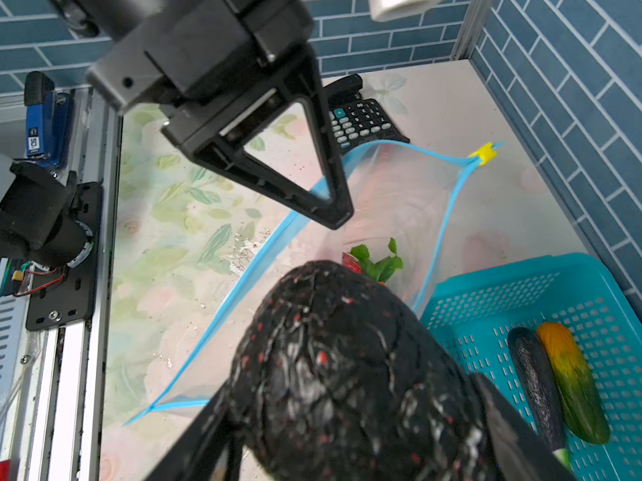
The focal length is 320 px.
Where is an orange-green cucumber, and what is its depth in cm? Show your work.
Position in the image: (584, 416)
Endpoints: (557, 388), (592, 377)
Size in pixels = √((592 − 557)² + (388 − 377)²) = 37 px
Physical size ≈ 4.3 cm
Depth = focal length × physical size ÷ size in pixels = 320 × 4.3 ÷ 37 = 37.2 cm
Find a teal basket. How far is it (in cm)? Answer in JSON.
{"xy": [565, 288], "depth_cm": 42.7}
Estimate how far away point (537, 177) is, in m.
0.589
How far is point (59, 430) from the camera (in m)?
0.364
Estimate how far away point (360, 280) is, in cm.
8.3
